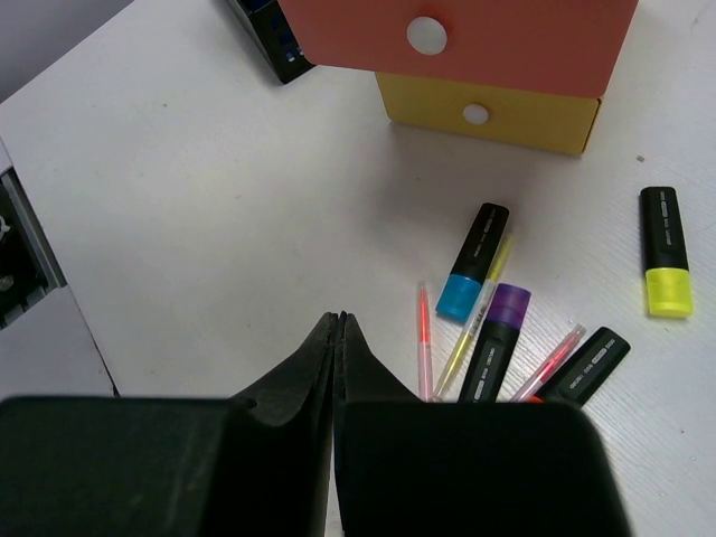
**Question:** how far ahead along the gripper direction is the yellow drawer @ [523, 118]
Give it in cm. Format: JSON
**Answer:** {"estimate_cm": 24.9}

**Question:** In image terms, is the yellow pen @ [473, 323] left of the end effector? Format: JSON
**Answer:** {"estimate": false}

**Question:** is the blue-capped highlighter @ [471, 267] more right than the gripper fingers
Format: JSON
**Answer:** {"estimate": true}

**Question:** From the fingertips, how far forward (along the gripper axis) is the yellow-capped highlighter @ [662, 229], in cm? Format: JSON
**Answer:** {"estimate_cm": 15.2}

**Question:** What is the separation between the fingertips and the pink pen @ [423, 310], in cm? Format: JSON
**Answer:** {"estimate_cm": 21.8}

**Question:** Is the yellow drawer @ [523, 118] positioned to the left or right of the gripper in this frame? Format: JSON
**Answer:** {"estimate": "right"}

